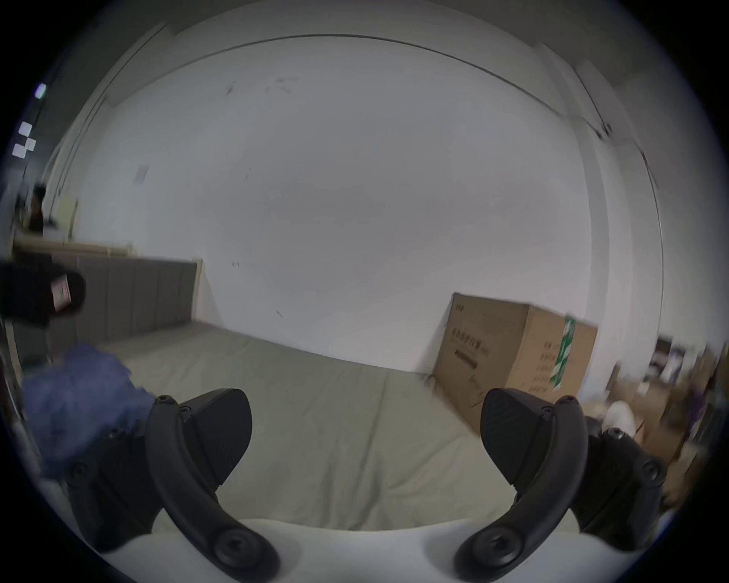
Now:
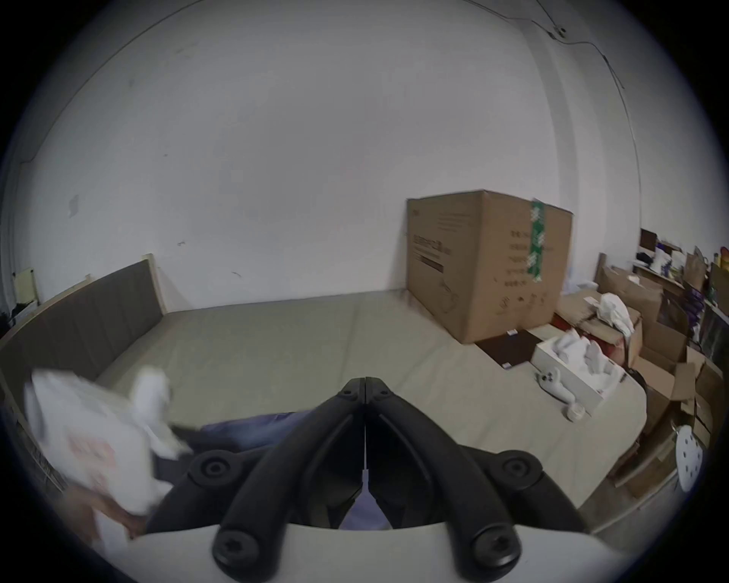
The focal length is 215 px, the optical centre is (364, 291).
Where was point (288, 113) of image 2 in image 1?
[371, 184]
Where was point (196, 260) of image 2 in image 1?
[244, 285]
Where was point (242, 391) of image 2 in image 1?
[267, 429]
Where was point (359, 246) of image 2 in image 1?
[400, 325]
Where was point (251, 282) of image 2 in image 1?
[290, 326]
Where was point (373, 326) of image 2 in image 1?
[400, 404]
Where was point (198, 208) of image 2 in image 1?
[262, 239]
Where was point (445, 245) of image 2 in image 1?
[484, 345]
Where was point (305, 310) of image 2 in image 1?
[335, 371]
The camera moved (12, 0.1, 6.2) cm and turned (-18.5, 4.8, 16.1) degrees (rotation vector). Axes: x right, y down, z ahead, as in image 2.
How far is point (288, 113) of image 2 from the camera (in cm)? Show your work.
In image 1: (371, 184)
Lens distortion: too large to triangulate
Depth by eye: about 79.2 cm
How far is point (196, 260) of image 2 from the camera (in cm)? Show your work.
In image 1: (244, 285)
Lens distortion: too large to triangulate
Depth by eye: about 94.8 cm
